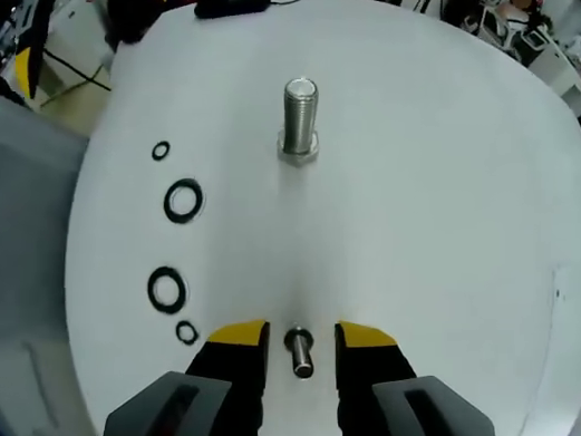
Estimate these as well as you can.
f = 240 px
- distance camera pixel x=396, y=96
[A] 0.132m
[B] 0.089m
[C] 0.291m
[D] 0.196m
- [D]
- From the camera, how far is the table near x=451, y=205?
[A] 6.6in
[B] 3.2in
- [A]
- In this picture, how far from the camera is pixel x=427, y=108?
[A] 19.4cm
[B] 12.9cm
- [A]
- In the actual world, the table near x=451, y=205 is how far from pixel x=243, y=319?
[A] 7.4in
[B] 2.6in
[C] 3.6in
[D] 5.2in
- [A]
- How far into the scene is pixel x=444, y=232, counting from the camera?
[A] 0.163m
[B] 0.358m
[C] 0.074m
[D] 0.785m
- [A]
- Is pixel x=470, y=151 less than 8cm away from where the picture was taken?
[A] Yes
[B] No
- [B]
